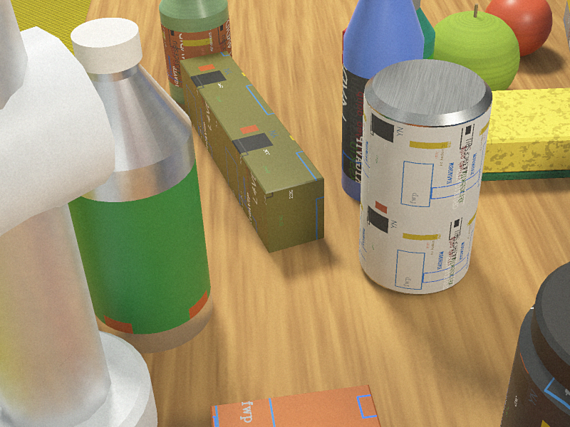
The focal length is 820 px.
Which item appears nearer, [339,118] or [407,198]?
[407,198]

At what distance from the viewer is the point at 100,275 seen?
42.1cm

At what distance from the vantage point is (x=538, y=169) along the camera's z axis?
0.559 m

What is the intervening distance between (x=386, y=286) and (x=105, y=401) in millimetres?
177

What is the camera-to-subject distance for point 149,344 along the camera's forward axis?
0.446 meters

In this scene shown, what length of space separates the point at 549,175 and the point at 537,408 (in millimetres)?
290

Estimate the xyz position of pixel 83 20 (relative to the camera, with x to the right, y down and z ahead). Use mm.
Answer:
(-693, -666, 2838)

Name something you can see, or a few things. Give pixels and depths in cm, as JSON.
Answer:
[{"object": "ball", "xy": [525, 21], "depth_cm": 66.5}, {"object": "bottle", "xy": [141, 202], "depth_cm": 38.8}]

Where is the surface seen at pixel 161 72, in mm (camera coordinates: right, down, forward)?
(-105, -121, 703)

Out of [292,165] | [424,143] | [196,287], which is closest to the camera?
[424,143]

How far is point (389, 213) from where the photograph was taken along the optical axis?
445 mm

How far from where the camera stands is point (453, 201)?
0.435 m

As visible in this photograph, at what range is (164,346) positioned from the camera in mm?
448

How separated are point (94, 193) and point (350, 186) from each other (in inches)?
8.36

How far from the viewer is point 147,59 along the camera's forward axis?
0.722 metres

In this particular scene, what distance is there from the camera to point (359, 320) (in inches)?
18.28

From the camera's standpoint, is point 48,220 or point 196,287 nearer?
point 48,220

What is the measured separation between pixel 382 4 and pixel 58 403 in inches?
10.98
